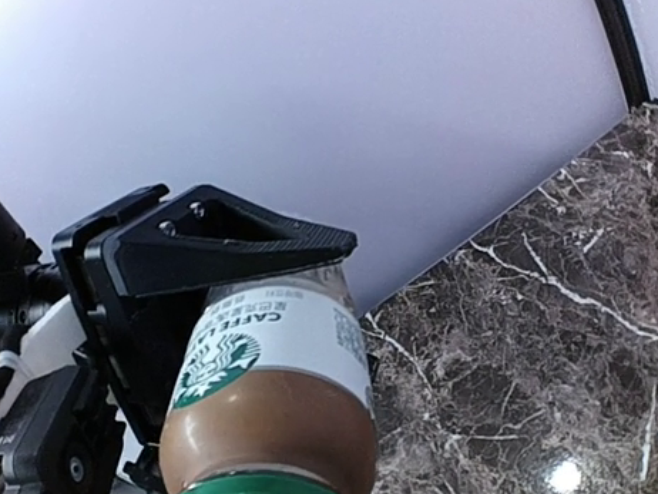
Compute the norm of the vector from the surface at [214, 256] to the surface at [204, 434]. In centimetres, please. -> 7.0cm
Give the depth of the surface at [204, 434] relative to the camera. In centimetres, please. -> 8.8cm
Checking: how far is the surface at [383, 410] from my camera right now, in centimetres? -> 48.9cm
